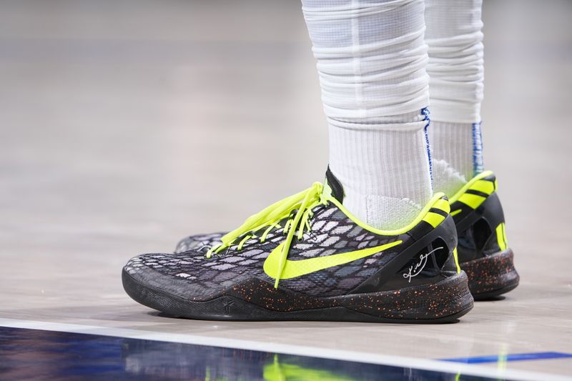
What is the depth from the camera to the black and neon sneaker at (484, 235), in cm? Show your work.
Edges: (469, 181), (496, 297)
True size across the line of sight ≈ 11.3 cm
Size in the image = √((496 − 469)² + (297 − 181)²) = 119 px
Focal length ≈ 4160 px
Depth = focal length × true size ÷ size in the image = 4160 × 11.3 ÷ 119 = 395.0 cm
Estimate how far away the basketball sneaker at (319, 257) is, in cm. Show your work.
Edges: (121, 270), (467, 277)
True size across the line of sight ≈ 31.4 cm
Size in the image = √((467 − 121)² + (277 − 270)²) = 346 px
Depth = focal length × true size ÷ size in the image = 4160 × 31.4 ÷ 346 = 377.5 cm
